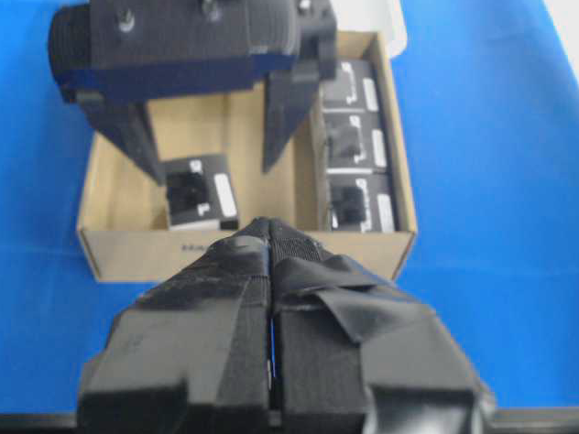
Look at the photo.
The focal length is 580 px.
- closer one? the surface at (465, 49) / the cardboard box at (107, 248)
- the cardboard box at (107, 248)
